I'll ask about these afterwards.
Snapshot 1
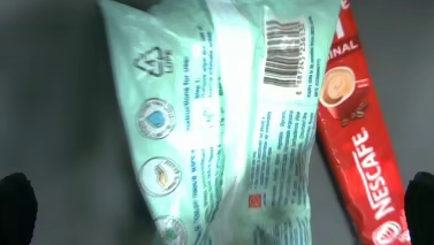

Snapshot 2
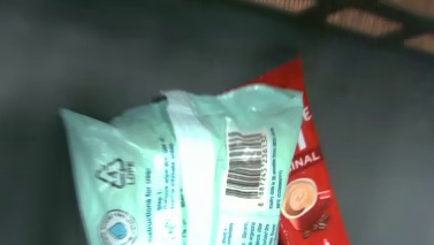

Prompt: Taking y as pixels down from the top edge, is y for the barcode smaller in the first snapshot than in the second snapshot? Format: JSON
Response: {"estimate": "yes"}

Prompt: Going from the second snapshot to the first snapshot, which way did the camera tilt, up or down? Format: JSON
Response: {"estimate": "down"}

